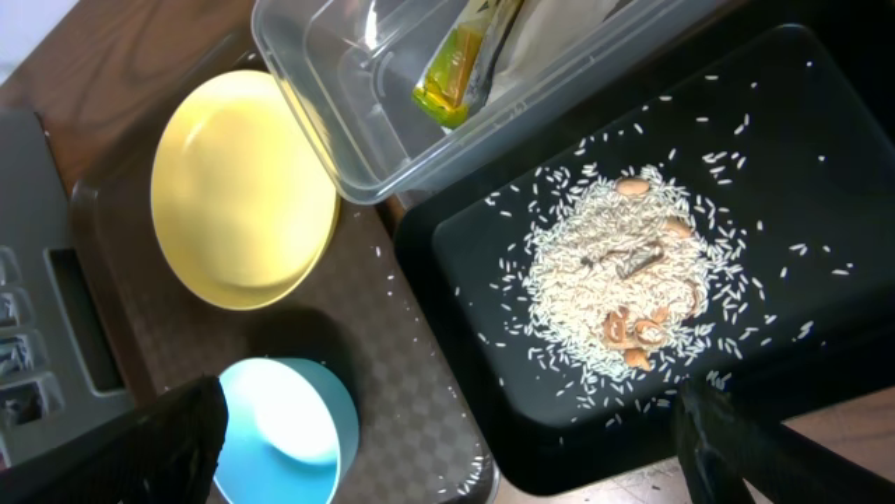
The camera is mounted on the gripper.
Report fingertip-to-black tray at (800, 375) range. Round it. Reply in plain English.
The black tray at (800, 375) lies roughly 9 inches from the fingertips.

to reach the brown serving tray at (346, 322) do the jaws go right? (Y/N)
N.

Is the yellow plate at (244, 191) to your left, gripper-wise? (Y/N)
Y.

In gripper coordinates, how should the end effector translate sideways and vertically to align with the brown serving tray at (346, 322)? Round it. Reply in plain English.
The alignment correction needed for the brown serving tray at (346, 322) in the gripper's frame is 3 inches to the left and 5 inches down.

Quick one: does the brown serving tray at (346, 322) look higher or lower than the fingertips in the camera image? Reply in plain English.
The brown serving tray at (346, 322) is higher in the camera image.

